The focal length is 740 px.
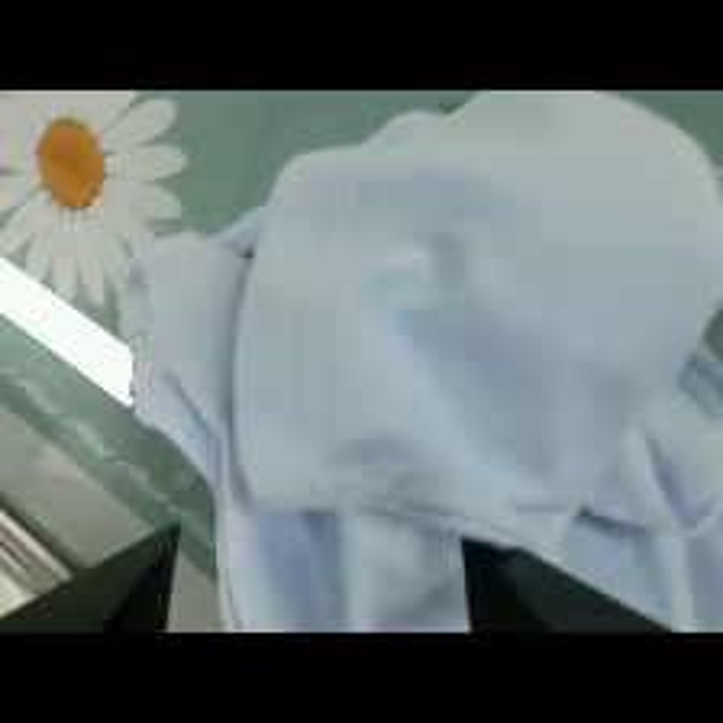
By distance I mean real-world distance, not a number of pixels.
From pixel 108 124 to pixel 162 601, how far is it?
22.6 cm

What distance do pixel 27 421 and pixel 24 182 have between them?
4.83 inches

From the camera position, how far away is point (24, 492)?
1.347ft

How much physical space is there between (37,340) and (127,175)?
0.103 m

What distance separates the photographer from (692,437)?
0.234m

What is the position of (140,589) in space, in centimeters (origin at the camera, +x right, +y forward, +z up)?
(-3.8, 16.1, -4.1)

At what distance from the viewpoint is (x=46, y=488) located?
40.1 cm

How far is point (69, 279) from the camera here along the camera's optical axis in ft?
1.155

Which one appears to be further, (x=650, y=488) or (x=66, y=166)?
(x=66, y=166)

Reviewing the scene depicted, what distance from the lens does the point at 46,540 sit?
0.412 m

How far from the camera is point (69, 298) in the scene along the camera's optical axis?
0.355 meters

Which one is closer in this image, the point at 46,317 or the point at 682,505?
the point at 682,505

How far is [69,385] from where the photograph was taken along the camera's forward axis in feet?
1.213

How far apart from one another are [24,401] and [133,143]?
0.153m

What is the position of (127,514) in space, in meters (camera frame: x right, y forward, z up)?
(-0.094, 0.372, -0.057)

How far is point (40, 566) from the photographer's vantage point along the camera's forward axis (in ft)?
1.374

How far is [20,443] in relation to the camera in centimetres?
40.1

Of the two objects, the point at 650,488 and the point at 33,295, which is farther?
the point at 33,295

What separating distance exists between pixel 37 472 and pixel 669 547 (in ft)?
1.016

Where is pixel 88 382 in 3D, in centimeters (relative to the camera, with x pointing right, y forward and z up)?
(-11.0, 36.3, 0.9)

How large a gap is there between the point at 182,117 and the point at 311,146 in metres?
0.062
